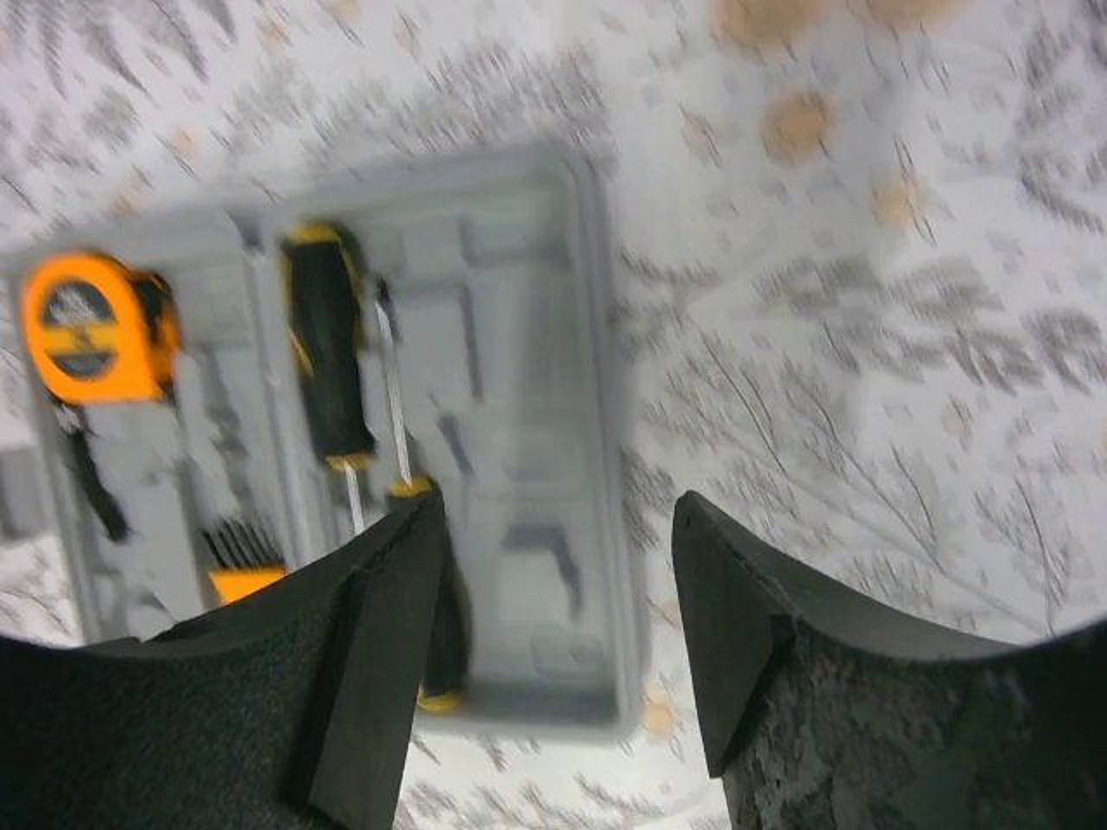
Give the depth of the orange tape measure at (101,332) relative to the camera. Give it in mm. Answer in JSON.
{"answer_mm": 261}
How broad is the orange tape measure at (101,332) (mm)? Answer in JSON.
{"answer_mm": 63}
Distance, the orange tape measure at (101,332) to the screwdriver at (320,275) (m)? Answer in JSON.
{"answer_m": 0.103}
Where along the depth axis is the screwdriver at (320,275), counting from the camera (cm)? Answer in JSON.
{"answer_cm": 23.0}
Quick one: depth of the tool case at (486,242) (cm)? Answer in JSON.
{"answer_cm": 23.2}
